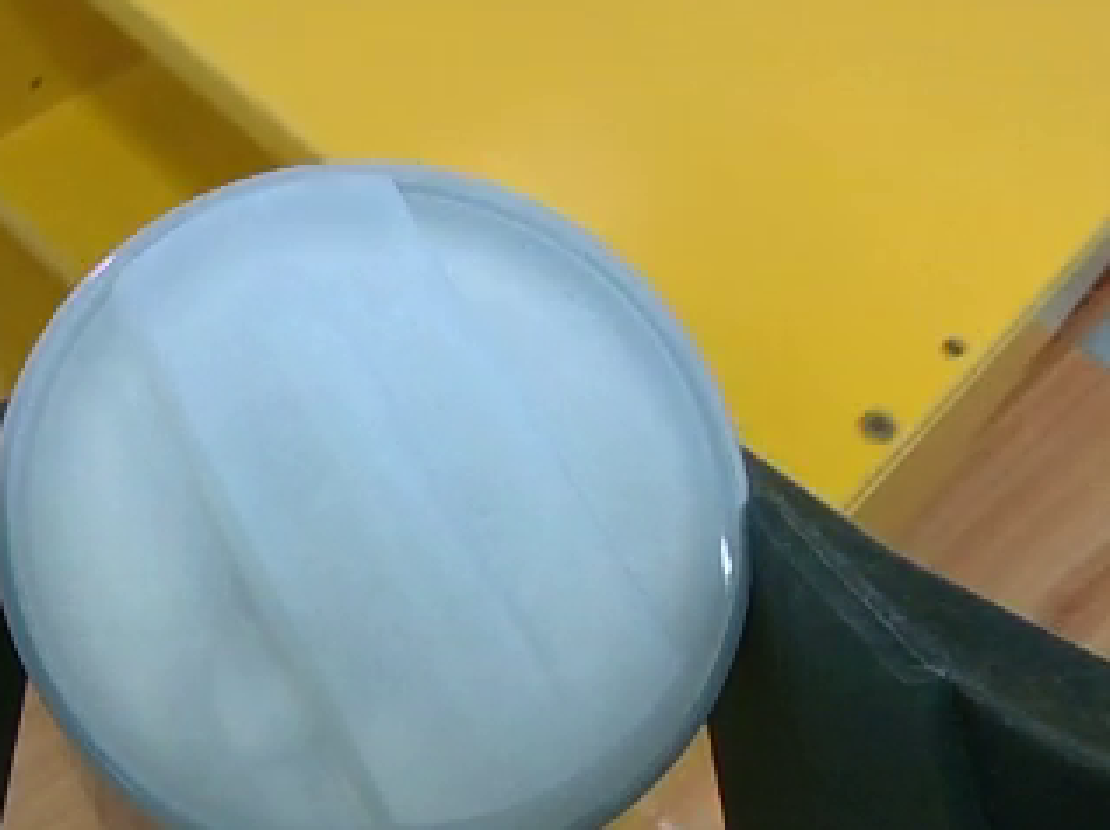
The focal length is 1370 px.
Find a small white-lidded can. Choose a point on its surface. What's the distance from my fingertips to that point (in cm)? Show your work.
Where the fingertips would meet: at (375, 445), depth ~ 14.9 cm
Small white-lidded can: at (372, 569), depth ~ 11.2 cm
Ahead = object depth - fingertip depth = 11.2 - 14.9 = -3.7 cm
Right of the fingertips ~ 0.0 cm
Down from the fingertips ~ 0.5 cm
Total distance = sqrt(ahead**2 + right**2 + down**2) = sqrt((-3.7)**2 + 0.0**2 + 0.5**2) = 3.7 cm
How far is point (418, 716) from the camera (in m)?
0.107
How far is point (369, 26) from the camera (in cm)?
35.7
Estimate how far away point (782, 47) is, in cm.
36.5
